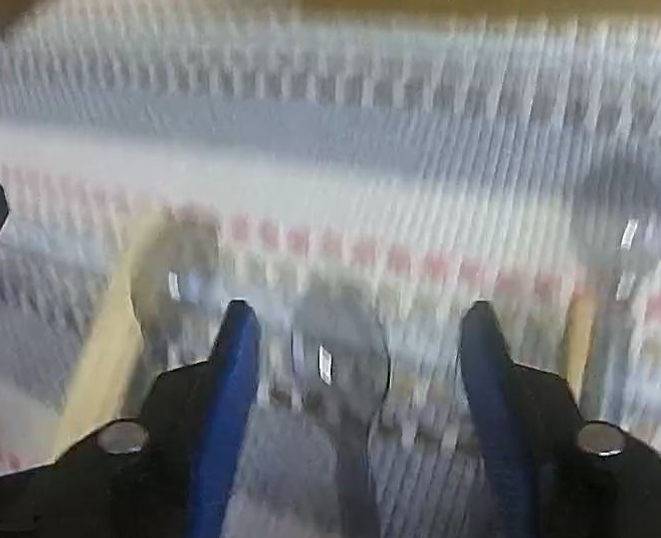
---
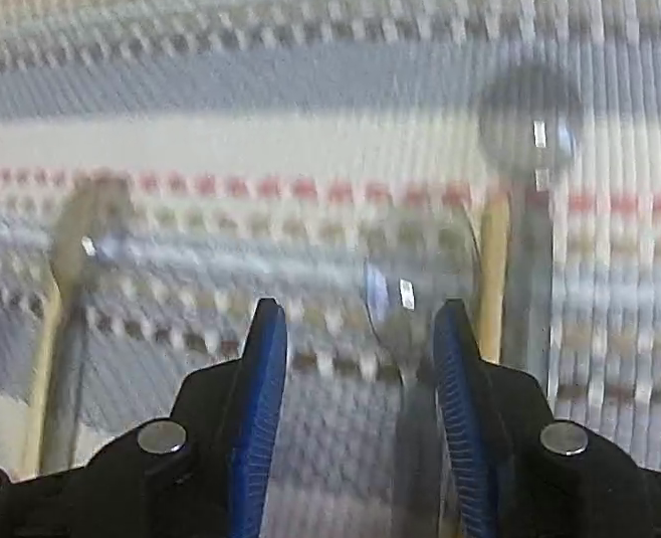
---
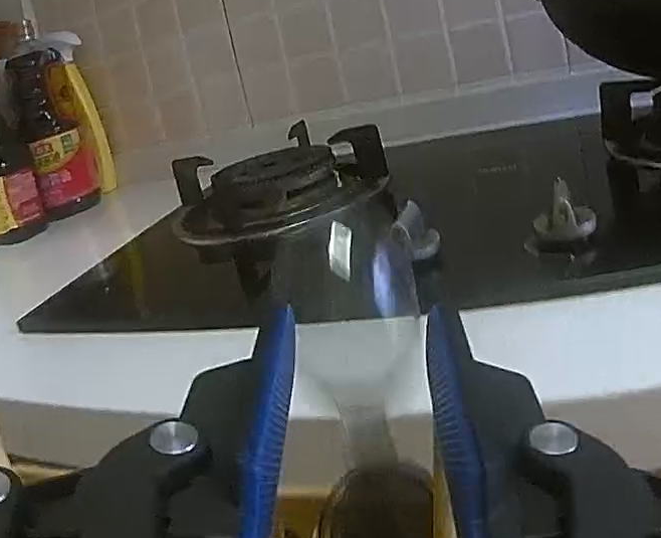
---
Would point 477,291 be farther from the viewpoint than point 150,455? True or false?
True.
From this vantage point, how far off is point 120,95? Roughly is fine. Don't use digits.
Thirty-six inches.
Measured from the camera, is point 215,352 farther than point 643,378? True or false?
True.
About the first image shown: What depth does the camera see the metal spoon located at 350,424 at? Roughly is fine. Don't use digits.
Eight inches.
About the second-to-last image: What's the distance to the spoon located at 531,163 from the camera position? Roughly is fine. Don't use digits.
Seven inches.
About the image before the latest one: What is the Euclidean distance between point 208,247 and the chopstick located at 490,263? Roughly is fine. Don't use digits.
Four inches.
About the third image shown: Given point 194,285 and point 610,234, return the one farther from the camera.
Point 194,285.
